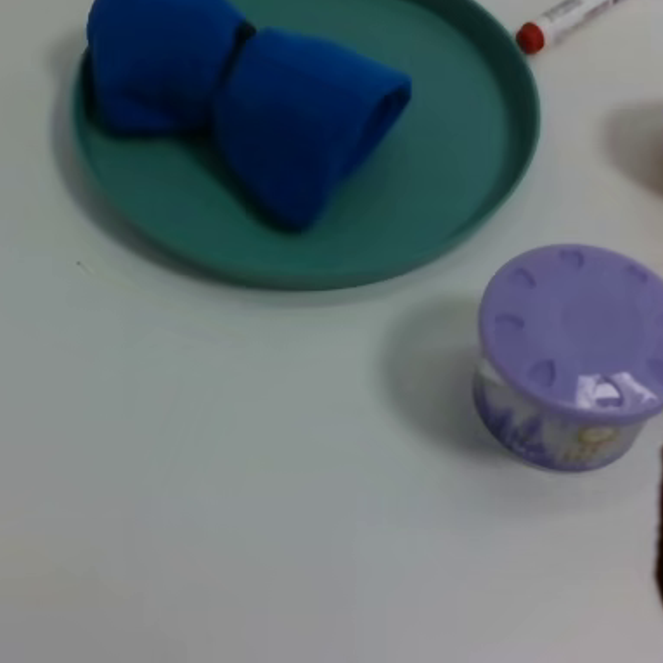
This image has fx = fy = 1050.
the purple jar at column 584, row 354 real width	9 cm
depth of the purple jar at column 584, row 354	37 cm
